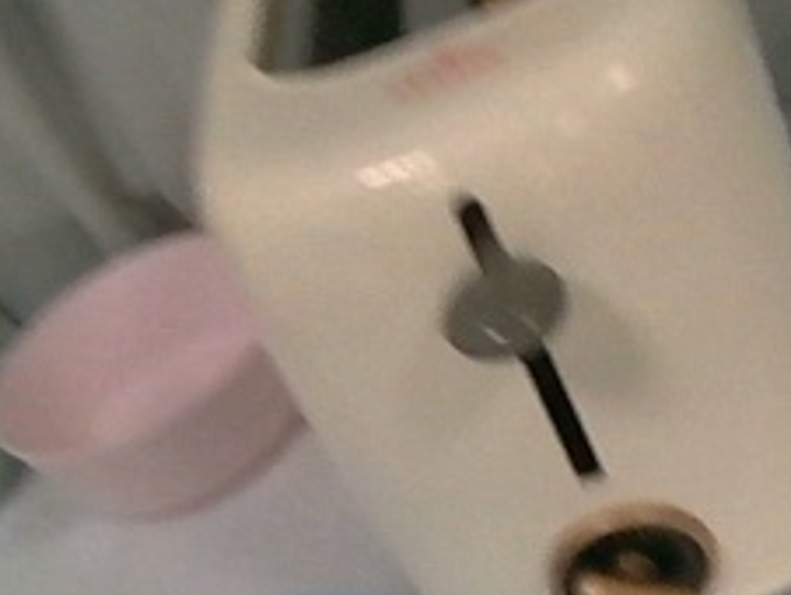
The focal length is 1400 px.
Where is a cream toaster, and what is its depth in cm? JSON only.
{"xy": [519, 232], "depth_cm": 27.8}
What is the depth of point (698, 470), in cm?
31.6
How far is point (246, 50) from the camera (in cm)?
33.9
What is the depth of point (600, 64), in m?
0.27
